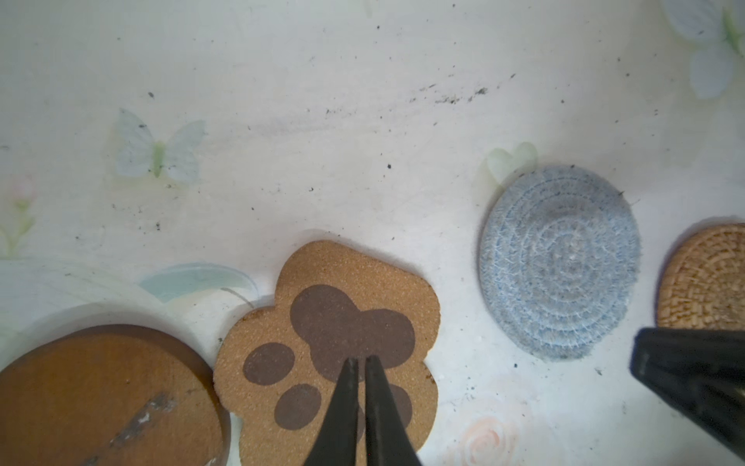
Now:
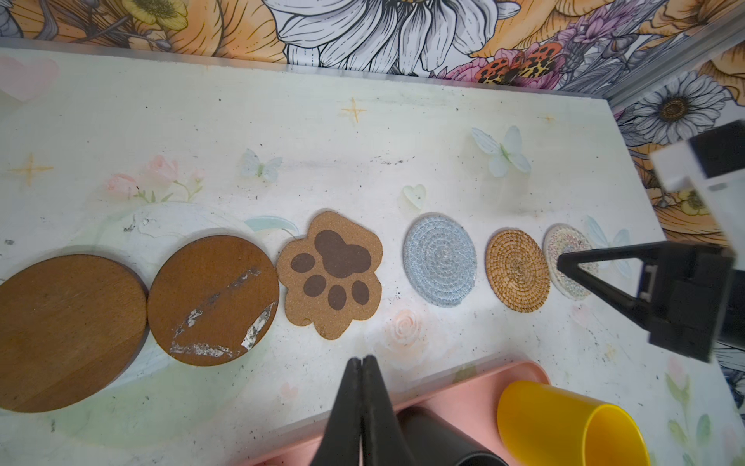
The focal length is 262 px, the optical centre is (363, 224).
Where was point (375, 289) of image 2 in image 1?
[424, 398]
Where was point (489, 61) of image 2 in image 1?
out of view
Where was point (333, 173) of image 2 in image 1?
[325, 144]
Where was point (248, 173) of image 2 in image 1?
[132, 170]
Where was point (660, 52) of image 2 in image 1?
out of view
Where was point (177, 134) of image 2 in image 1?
out of view
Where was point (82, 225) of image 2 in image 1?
out of view
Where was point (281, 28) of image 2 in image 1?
out of view
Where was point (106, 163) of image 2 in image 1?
out of view
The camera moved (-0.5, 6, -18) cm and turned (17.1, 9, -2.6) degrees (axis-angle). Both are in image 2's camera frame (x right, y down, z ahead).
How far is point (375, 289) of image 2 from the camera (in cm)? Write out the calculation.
Match in image 1: (424, 398)
Lens distortion: small, but non-square pixels can throw off triangulation
Estimated depth ≈ 29.3 cm
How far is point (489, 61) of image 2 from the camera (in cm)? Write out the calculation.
Match in image 1: out of view, so can't triangulate
Estimated depth ≈ 43.3 cm
